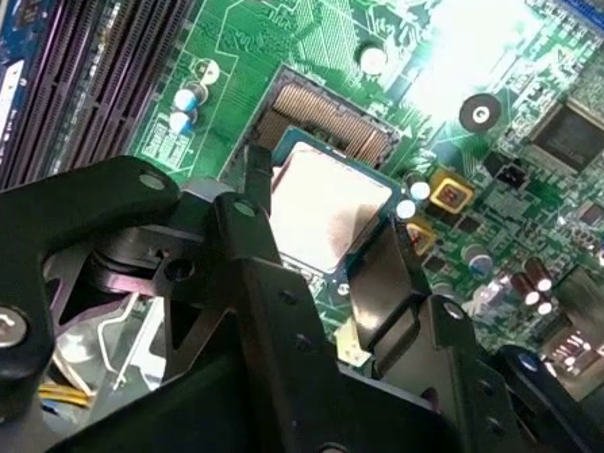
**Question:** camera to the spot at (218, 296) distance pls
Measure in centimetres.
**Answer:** Approx. 9.4 centimetres.

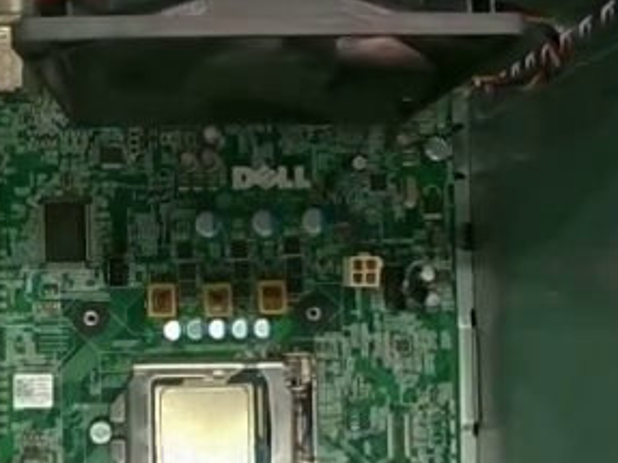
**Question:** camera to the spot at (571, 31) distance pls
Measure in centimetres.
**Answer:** Approx. 22.7 centimetres.

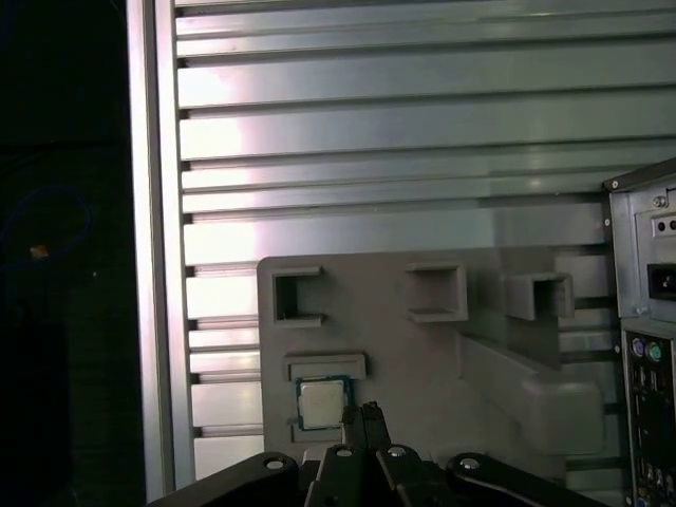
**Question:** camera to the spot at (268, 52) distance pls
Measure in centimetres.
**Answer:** Approx. 31.8 centimetres.

